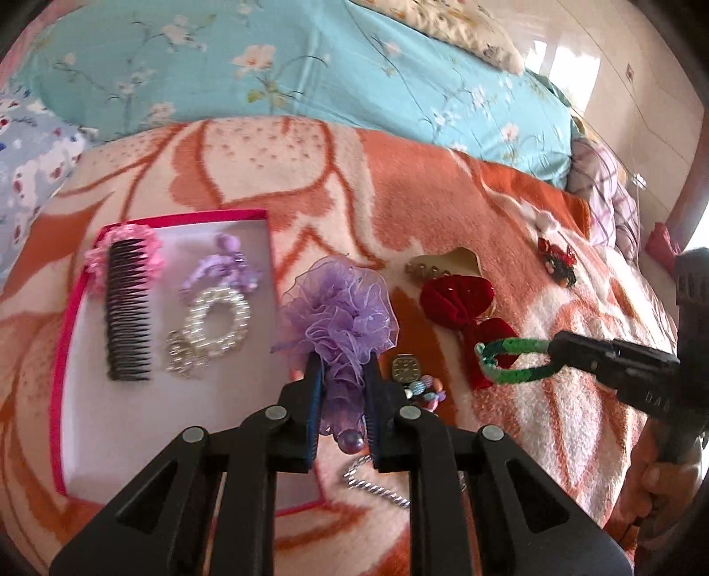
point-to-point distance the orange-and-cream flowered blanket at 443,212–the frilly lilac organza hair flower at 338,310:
340 mm
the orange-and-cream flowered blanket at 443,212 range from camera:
391 mm
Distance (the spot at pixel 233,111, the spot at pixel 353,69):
210 mm
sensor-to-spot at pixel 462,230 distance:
375 mm
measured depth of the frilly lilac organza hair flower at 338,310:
120 mm
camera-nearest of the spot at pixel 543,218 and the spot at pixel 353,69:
The spot at pixel 353,69
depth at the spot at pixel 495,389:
228 mm
